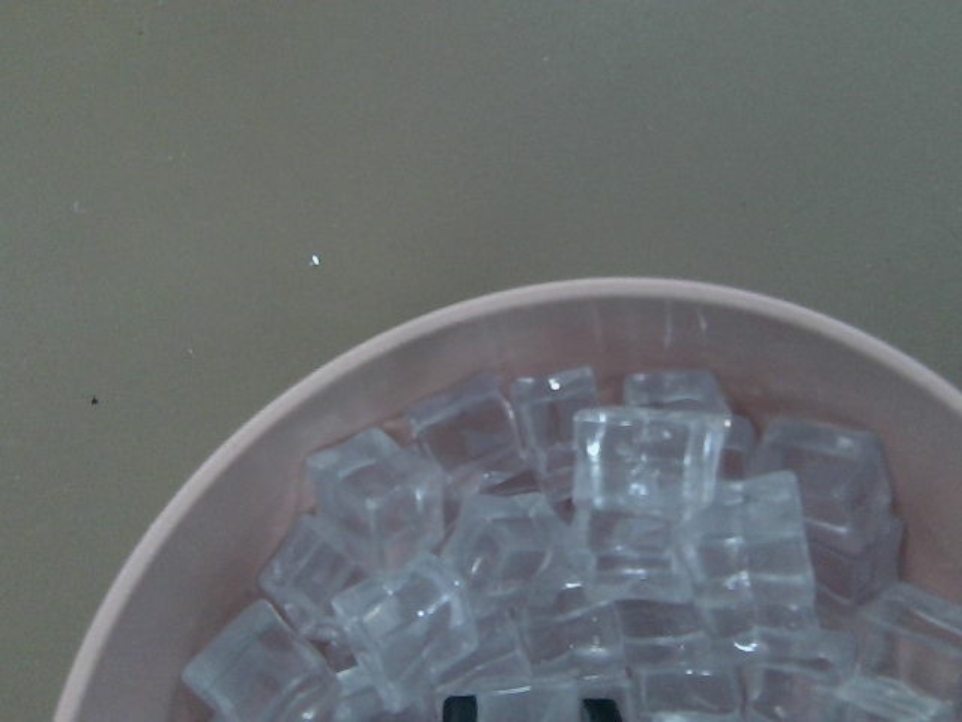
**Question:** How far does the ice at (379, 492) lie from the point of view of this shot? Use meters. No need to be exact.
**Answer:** 0.15 meters from the camera.

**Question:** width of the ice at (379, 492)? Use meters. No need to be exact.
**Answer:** I'd put it at 0.03 meters.

